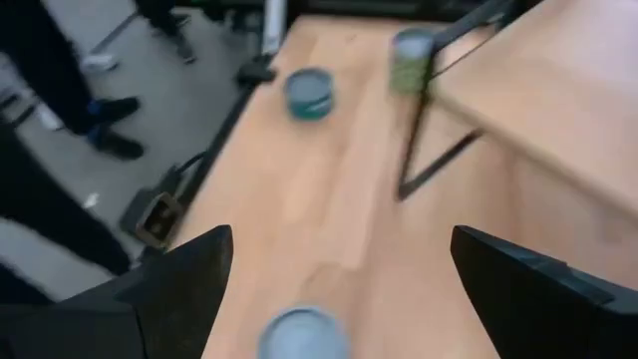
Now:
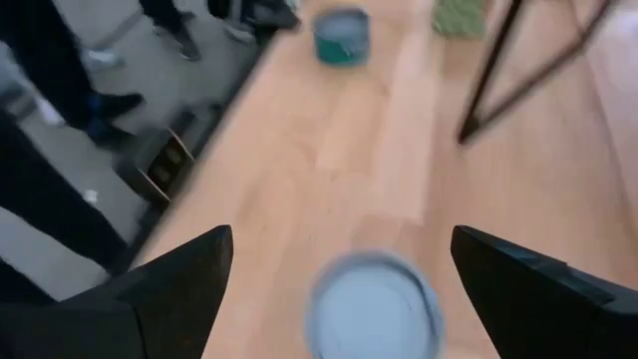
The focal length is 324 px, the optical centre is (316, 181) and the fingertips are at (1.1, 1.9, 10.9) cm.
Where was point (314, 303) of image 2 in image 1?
[261, 348]
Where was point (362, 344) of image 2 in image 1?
out of view
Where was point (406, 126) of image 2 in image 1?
[356, 181]
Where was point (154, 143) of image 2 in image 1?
[148, 203]
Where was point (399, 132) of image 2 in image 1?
[350, 186]
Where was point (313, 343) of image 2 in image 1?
out of view
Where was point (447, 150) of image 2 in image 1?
[386, 206]
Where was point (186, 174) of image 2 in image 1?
[178, 224]
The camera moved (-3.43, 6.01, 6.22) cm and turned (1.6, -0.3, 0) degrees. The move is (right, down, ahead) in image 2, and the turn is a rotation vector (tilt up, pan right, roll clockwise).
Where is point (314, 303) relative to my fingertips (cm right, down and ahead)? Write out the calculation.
Same point in image 1: (261, 348)
Lens distortion: small
Without the rotation = (261, 348) rotated by (-1.6, 0.3, 0) degrees = (262, 359)
Disparity in y = 359 − 303 = 56 px
Pixels from centre = 359 − 181 = 178 px
Depth = (focal length × move down − pixels from centre × move ahead) ÷ disparity = (324 × 6.01 − 178 × 6.22) ÷ 56 = (1947.24 − 1107.16) ÷ 56 = 840.08 ÷ 56 = 15.0 cm
Right of the camera = (x − centre x) × depth ÷ focal length = (314 − 316) × 15.0 ÷ 324 = -0.1 cm
Down from the camera = (y − centre y) × depth ÷ focal length = (303 − 181) × 15.0 ÷ 324 = 5.6 cm
Offset = (right, down, depth) − fingertips = (-0.1, 5.6, 15.0) − (1.1, 1.9, 10.9) = (-1.2, 3.7, 4.1) cm
Between the fingers? no
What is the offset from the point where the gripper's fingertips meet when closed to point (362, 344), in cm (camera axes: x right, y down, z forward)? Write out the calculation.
Same point in image 1: out of view, so can't triangulate
Estimated depth ≈ 14.6 cm
Right of the camera = (x − centre x) × depth ÷ focal length = (362 − 316) × 14.6 ÷ 324 = 2.1 cm
Down from the camera = (y − centre y) × depth ÷ focal length = (344 − 181) × 14.6 ÷ 324 = 7.3 cm
Offset = (right, down, depth) − fingertips = (2.1, 7.3, 14.6) − (1.1, 1.9, 10.9) = (1.0, 5.4, 3.7) cm
Between the fingers? no
